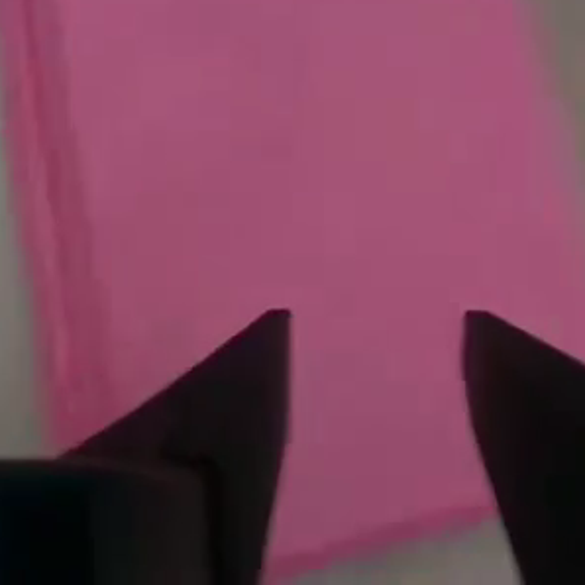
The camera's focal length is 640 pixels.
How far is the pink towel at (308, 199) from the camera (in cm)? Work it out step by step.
True span ≈ 14.1 cm
Edge pixels: (26, 241), (572, 161)
Span in pixels = sqrt((572 - 26)^2 + (241 - 161)^2) = 552 px
Distance from the camera = focal length * true span / span in pixels = 640 * 14.1 / 552 = 16.3 cm
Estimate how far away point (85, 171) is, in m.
0.14
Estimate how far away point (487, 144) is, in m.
0.17
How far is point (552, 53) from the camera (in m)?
0.18
